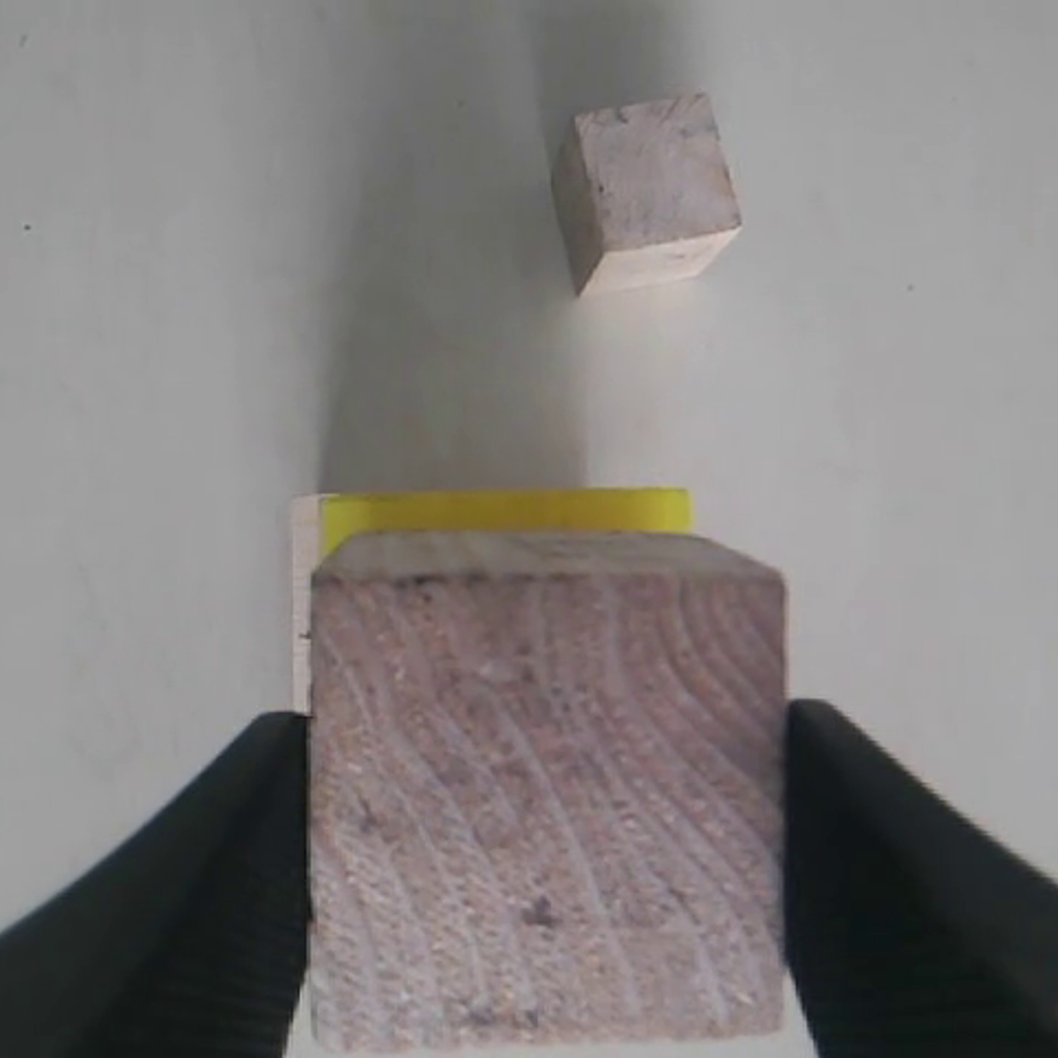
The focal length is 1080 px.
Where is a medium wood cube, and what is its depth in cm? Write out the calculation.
Pixel: (501, 776)
Endpoints: (311, 792), (781, 792)
Size in the image = 781 - 311 = 470 px
Actual size ~ 4.4 cm
Distance from the camera = focal length * actual size / size in the image = 1080 * 4.4 / 470 = 10.1 cm
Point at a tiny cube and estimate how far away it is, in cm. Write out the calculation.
Pixel: (644, 188)
Endpoints: (622, 107), (664, 280)
Size in the image = sqrt((664 - 622)**2 + (280 - 107)**2) = 178 px
Actual size ~ 5.0 cm
Distance from the camera = focal length * actual size / size in the image = 1080 * 5.0 / 178 = 30.3 cm
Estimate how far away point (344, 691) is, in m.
0.102
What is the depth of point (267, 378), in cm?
31.1
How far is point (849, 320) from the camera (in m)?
0.337
